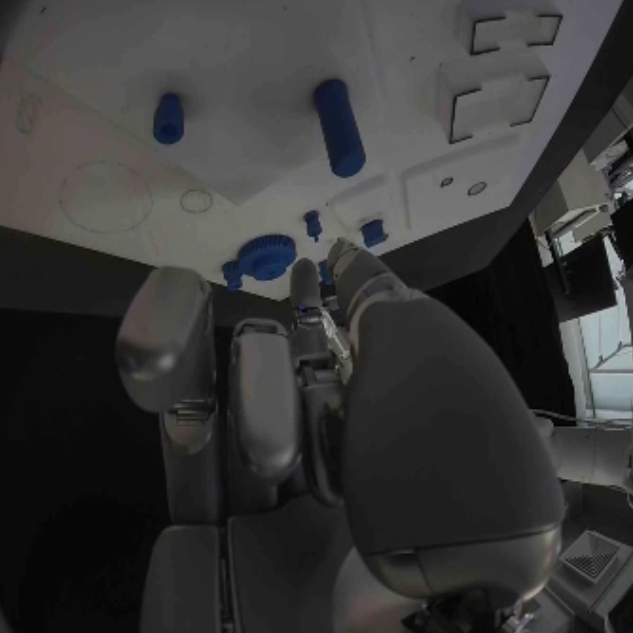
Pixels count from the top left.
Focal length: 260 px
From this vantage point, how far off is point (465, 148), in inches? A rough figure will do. I'd say 7 in.
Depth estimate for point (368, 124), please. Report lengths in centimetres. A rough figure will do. About 13 cm.
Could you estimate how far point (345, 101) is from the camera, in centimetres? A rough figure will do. Roughly 10 cm from the viewpoint.
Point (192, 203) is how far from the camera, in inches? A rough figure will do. Roughly 6 in.
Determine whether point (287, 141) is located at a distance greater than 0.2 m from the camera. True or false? False
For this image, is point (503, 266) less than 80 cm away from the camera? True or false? False
